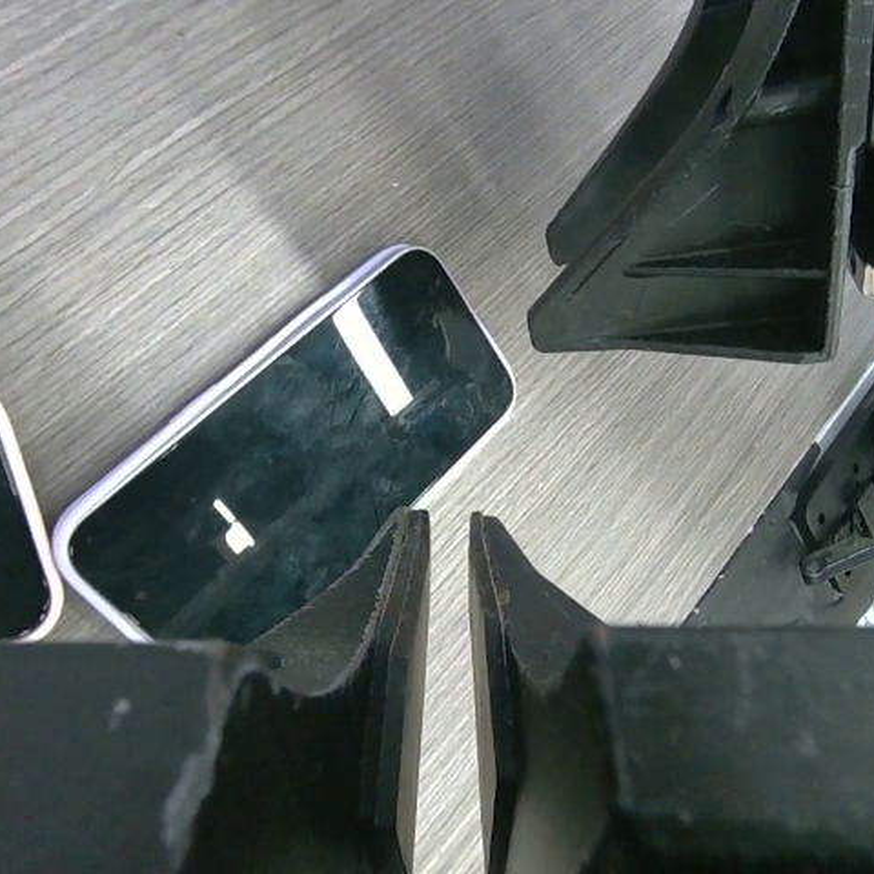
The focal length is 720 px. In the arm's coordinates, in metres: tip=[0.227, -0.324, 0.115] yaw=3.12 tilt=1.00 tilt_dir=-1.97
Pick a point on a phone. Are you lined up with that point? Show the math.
Phone: at (224, 527)
Spot straight below the gripper: (306, 503)
Error right in the picture ≈ -0.025 m
Error up in the picture ≈ -0.007 m
Picture right, in the arm's axes = (cos(yaw), sin(yaw)) = (cos(3.12), sin(3.12)) = (-1.000, 0.022)
Picture up, in the arm's axes = (-sin(yaw), cos(yaw)) = (-0.022, -1.000)
Move = error right × picture right + error up × picture up = -0.025 × (-1.000, 0.022) + (-0.007) × (-0.022, -1.000) = (0.025, 0.006) m
New position = tip + move = (0.227, -0.324) + (0.025, 0.006) = (0.252, -0.318) m
Length of the move = √(0.025² + 0.006²) = 0.026 m
Lined up (within 0.02 m)? 0.026 ≥ 0.02, so no
